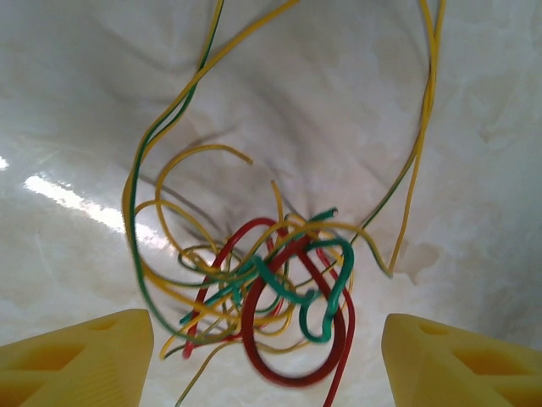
4.8 in: is the spot at pixel x=414, y=326 farther than that from the camera? Answer in JSON. -> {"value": false}
Which is nearer to the camera, would you say: the spot at pixel x=239, y=175 or the spot at pixel x=106, y=33? Answer in JSON. -> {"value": "spot at pixel x=106, y=33"}
Which is more close to camera, the spot at pixel x=347, y=53 or the spot at pixel x=372, y=175? Answer in JSON. -> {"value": "spot at pixel x=347, y=53"}
What's the camera's distance to the spot at pixel x=445, y=328? (Unit: inches) Round it. Answer in JSON. -> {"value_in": 3}
